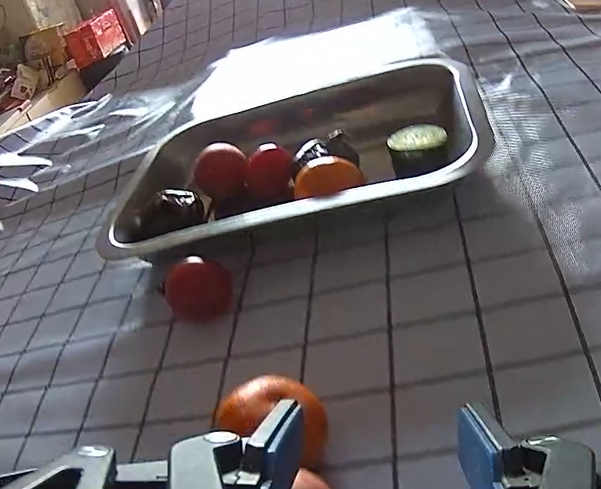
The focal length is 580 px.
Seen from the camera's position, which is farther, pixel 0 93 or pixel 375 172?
pixel 0 93

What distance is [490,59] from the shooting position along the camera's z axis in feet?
1.513

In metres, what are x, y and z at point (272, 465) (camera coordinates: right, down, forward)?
(-0.006, 0.038, 0.097)

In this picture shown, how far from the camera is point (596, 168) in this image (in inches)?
11.94

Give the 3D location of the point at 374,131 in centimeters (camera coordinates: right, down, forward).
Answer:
(5.3, -8.3, 42.2)

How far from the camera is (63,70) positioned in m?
3.739

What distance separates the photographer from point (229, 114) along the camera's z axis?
46.3cm

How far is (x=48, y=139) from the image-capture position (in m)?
0.702

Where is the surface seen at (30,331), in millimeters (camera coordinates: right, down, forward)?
(-189, 58, 373)

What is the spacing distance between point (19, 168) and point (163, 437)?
49.5 centimetres

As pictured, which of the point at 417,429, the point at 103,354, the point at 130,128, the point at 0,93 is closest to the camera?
the point at 417,429

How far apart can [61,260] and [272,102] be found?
208 mm

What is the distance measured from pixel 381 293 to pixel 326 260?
4.7 cm

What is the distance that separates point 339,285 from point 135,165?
0.960 ft

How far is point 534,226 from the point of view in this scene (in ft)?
0.931

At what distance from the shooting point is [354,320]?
0.275 meters

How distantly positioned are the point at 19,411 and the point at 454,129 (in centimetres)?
32.3

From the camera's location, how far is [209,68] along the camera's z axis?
707 millimetres

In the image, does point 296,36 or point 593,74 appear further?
point 296,36

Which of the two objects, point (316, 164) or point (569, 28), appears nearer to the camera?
point (316, 164)

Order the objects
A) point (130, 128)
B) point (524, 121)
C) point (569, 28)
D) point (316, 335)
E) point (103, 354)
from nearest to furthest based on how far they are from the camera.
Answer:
point (316, 335) < point (103, 354) < point (524, 121) < point (569, 28) < point (130, 128)

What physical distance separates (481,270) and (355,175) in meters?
0.093

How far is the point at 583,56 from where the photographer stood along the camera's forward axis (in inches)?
16.68
